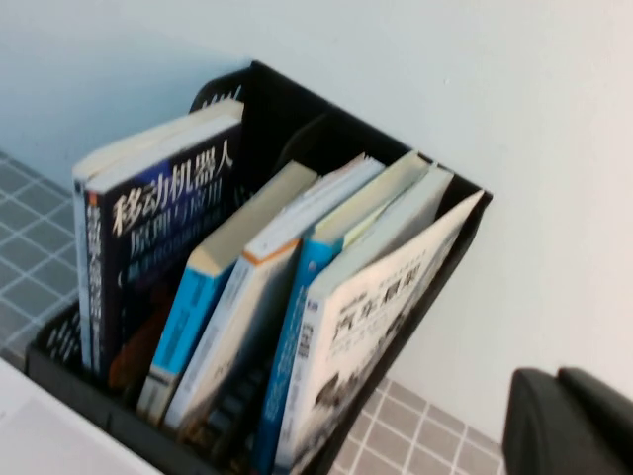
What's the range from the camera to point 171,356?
About 16.8 inches.

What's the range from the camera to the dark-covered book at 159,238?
About 18.4 inches.

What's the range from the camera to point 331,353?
About 16.6 inches.

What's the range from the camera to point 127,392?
About 18.1 inches.

